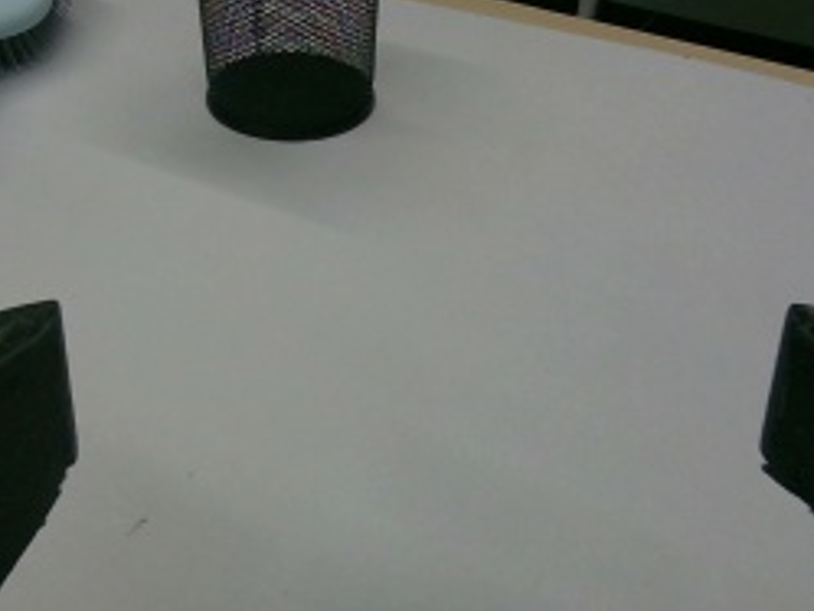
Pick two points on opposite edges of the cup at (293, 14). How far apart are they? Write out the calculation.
True size: about 7.6 cm
Opposite edges: (201, 14), (377, 14)
Size in pixels = 377 - 201 = 176 px
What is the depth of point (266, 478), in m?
0.192
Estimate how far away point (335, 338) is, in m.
0.233
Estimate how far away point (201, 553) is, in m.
0.176
